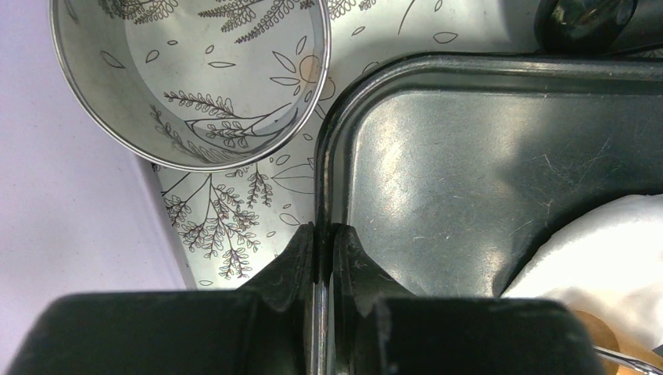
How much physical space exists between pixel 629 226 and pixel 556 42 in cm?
10.2

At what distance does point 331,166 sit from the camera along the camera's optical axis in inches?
4.72

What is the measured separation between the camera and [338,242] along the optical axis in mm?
115

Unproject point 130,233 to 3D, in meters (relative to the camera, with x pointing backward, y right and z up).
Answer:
(-0.146, -0.089, -0.019)

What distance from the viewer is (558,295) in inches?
7.10

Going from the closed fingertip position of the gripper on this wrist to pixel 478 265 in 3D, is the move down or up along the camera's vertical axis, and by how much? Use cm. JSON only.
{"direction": "down", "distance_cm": 2.0}

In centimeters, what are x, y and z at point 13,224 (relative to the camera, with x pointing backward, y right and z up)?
(-13.8, -13.3, -1.4)

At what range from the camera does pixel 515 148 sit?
14.6cm

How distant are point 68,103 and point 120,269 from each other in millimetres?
75

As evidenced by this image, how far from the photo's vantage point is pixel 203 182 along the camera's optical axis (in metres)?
0.141

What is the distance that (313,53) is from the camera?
12.3 centimetres

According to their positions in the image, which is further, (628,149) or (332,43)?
(628,149)

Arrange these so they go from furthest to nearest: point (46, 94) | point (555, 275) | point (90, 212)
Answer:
point (555, 275) → point (90, 212) → point (46, 94)

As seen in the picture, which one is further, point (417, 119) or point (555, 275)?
point (555, 275)

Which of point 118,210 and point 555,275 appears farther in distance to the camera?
point 555,275

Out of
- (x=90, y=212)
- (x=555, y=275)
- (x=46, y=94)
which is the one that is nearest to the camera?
(x=46, y=94)

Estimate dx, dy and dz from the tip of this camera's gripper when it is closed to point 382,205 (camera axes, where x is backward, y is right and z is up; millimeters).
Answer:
(-3, 25, 12)

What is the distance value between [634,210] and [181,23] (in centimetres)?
20.8

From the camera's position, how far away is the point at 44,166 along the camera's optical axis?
12.9cm

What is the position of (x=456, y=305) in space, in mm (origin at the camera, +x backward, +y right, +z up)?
(-33, 12, -11)

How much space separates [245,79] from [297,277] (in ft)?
0.258

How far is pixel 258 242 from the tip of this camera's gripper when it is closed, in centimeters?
3.4

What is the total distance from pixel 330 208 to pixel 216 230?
58mm

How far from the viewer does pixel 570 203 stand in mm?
162

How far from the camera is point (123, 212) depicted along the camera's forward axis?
0.141m

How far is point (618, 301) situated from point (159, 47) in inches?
10.01

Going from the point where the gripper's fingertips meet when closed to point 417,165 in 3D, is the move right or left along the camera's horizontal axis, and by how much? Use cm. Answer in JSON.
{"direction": "right", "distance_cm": 3.8}
